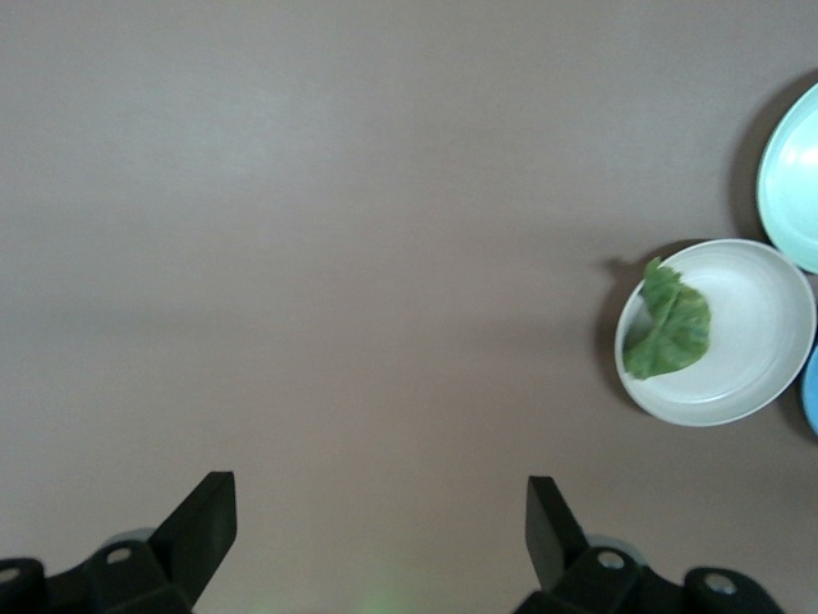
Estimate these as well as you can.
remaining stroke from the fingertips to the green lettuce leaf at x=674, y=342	35.1 cm
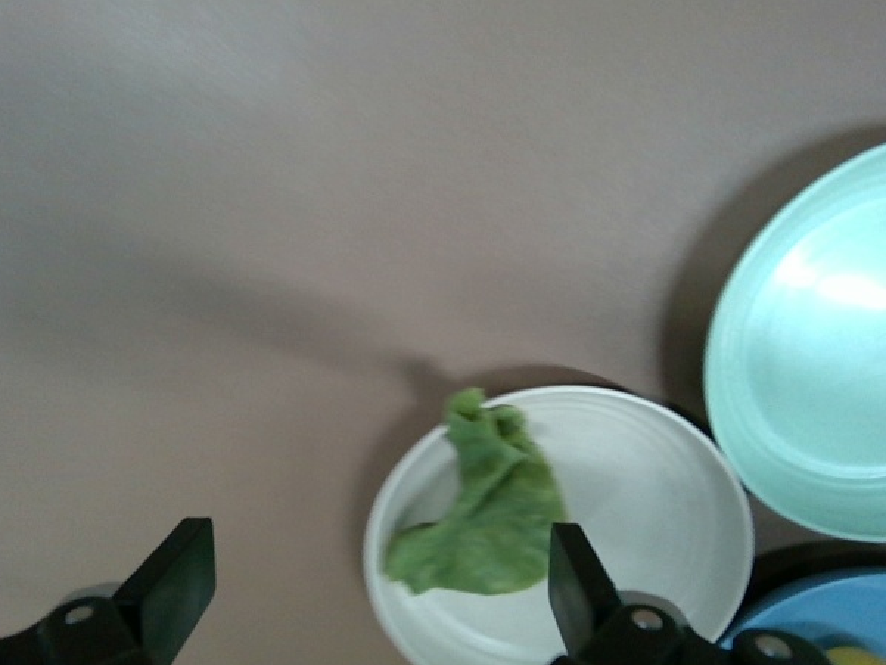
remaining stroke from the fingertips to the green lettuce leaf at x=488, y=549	14.0 cm
